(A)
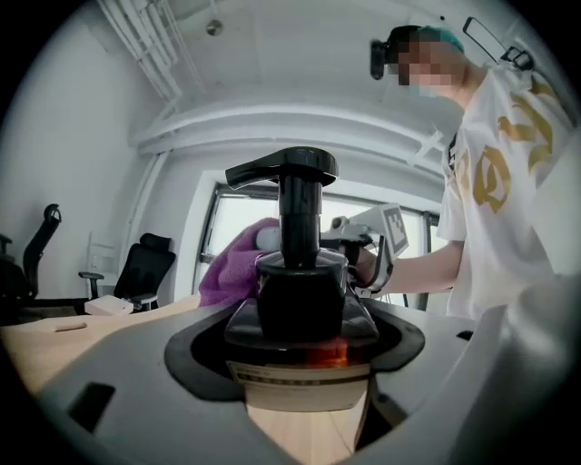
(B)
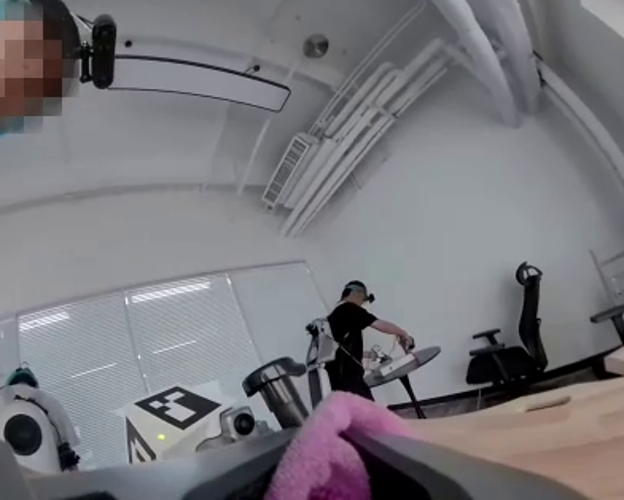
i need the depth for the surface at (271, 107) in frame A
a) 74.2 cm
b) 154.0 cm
a
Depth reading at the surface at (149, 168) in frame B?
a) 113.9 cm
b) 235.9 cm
b
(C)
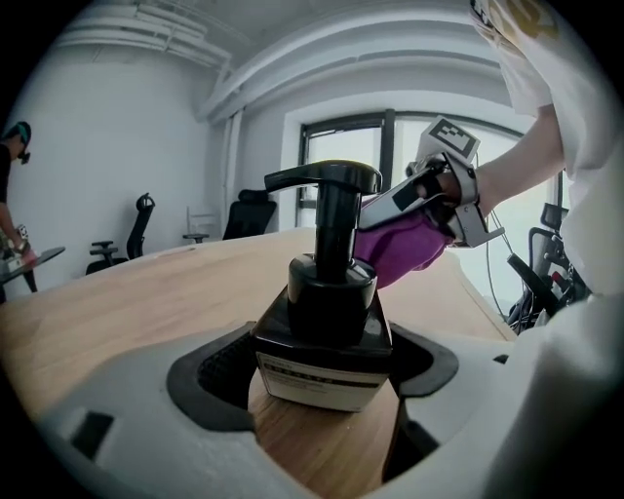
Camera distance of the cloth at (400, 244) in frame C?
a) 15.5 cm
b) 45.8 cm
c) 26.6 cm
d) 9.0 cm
a
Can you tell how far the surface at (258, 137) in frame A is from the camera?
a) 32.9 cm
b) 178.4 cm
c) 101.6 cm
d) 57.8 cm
c
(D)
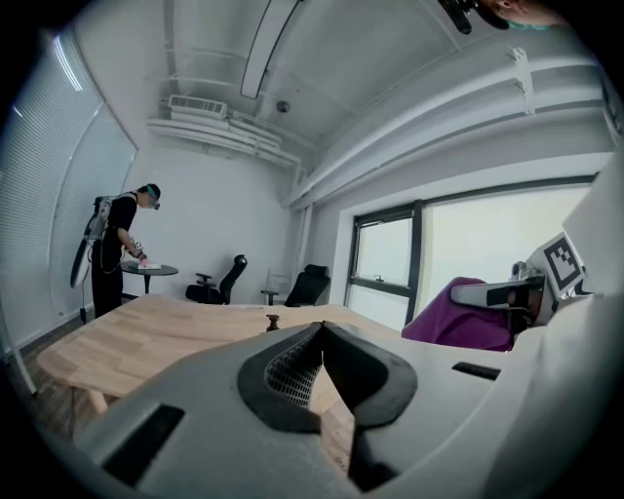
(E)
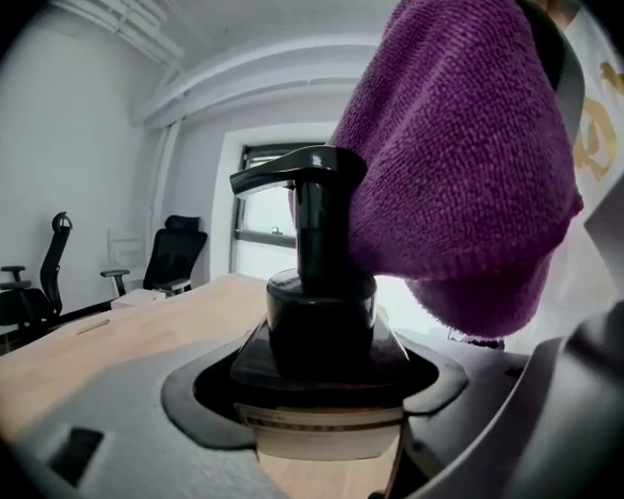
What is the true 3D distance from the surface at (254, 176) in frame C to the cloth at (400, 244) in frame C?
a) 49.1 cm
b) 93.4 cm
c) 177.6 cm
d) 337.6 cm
c
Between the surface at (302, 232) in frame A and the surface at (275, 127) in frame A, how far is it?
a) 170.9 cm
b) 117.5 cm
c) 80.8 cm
b
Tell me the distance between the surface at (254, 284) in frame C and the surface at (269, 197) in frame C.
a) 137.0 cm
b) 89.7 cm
a
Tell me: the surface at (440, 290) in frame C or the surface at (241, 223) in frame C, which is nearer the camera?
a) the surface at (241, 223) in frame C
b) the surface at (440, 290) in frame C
b
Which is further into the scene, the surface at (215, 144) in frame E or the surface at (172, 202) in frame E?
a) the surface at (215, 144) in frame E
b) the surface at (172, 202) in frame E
b
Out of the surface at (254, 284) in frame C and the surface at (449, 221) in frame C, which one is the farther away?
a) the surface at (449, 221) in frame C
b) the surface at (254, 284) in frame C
b
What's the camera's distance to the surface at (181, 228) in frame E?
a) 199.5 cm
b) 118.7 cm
b
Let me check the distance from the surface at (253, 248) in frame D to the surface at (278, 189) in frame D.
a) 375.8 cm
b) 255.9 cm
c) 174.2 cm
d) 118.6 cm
d
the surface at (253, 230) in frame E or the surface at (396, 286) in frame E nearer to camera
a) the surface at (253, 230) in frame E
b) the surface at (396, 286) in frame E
b
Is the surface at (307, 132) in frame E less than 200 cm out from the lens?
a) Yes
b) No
a
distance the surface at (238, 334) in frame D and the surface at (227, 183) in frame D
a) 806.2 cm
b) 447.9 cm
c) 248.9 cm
c
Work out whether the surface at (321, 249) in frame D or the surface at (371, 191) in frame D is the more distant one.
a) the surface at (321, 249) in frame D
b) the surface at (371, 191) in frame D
a
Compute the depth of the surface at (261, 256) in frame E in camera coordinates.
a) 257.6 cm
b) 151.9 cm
b
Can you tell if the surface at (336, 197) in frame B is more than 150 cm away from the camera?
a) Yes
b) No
a
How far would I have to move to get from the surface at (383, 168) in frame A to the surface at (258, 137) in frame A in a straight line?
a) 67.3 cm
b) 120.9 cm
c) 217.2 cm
b
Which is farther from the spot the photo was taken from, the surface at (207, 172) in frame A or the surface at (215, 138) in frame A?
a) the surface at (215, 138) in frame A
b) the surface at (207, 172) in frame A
b
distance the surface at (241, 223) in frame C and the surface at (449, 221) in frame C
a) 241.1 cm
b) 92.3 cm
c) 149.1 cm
c
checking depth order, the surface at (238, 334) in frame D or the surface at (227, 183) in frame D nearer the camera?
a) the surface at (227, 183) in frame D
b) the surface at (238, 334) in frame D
b
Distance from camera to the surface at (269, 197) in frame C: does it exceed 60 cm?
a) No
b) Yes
b
